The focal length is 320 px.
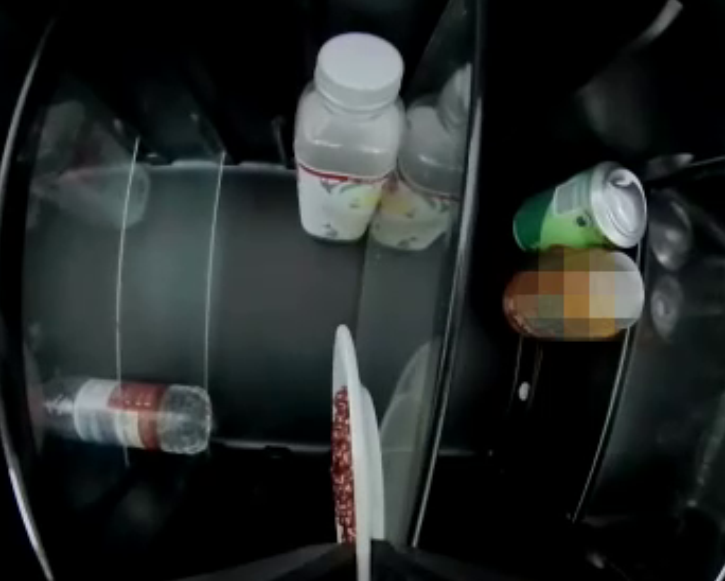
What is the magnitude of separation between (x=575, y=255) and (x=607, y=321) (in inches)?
2.18

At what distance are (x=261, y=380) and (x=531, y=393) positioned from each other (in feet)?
0.919

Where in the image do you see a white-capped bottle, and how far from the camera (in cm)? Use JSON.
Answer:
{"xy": [348, 136], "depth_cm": 16.8}

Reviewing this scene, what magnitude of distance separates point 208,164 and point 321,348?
20.9 centimetres

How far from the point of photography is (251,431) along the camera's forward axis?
0.922 feet

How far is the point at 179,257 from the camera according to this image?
0.952 feet

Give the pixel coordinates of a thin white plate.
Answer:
(348, 459)

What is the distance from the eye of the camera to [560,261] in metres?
0.229

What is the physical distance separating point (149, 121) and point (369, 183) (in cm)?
19.1

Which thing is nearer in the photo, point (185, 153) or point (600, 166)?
point (600, 166)

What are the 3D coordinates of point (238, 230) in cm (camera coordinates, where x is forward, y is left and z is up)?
(29.8, 11.4, 6.0)

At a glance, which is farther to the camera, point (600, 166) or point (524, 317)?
point (524, 317)

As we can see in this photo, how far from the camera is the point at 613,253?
194 millimetres

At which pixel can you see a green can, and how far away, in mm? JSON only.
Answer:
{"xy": [588, 208], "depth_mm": 203}

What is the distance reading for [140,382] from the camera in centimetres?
27.2

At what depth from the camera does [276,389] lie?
0.945 ft

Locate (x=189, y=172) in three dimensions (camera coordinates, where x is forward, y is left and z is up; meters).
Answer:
(0.298, 0.164, 0.121)

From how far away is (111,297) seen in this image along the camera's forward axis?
0.280 meters

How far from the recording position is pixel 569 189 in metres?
0.222
